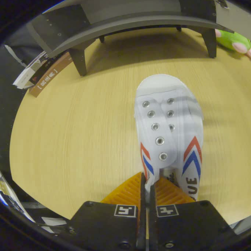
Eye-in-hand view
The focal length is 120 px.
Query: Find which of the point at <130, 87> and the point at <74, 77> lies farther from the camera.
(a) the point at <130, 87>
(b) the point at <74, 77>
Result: (b) the point at <74, 77>
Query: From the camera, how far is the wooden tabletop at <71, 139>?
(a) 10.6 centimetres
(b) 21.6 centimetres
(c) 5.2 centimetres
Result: (b) 21.6 centimetres
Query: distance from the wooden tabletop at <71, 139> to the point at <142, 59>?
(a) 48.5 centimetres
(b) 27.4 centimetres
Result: (b) 27.4 centimetres
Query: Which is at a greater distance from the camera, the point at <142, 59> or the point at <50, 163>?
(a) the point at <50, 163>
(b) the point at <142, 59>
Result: (b) the point at <142, 59>
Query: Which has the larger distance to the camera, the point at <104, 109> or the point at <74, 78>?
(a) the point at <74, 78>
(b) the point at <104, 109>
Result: (a) the point at <74, 78>
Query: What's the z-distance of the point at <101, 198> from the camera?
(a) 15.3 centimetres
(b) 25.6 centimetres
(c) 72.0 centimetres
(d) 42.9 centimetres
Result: (a) 15.3 centimetres
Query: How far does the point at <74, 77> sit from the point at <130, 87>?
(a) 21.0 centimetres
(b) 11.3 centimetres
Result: (a) 21.0 centimetres
